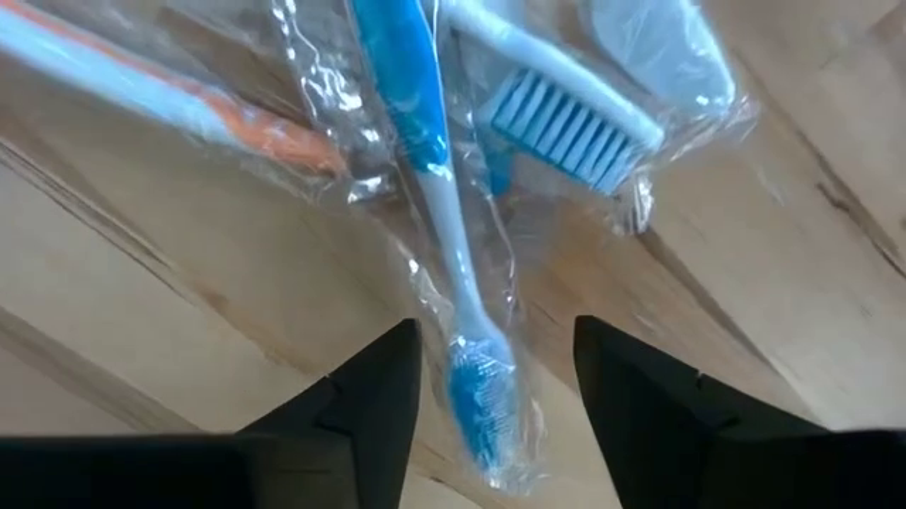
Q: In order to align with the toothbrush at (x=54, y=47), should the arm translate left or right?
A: left
